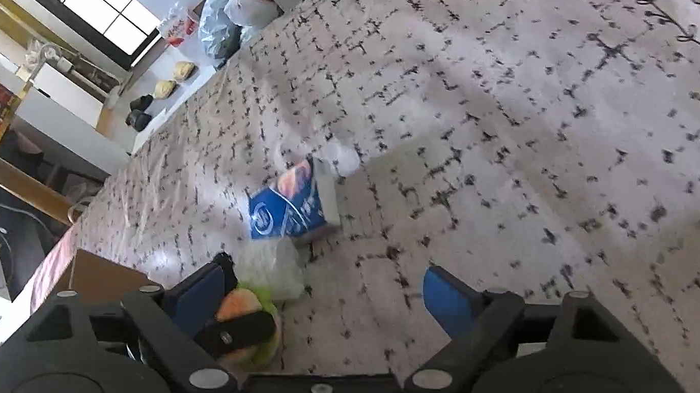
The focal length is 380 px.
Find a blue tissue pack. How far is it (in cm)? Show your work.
Position in the image: (298, 207)
Opposite edges: (287, 171), (297, 243)
Apparent span = sqrt((297 - 287)^2 + (243 - 171)^2) = 73 px
True span: about 5.3 cm
Depth = focal length * true span / apparent span = 380 * 5.3 / 73 = 27.6 cm
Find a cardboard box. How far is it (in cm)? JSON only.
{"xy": [100, 280], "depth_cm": 28.3}
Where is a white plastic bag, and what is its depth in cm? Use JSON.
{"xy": [250, 7], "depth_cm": 137.2}
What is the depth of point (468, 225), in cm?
20.6
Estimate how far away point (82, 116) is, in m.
2.491
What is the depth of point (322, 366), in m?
0.200
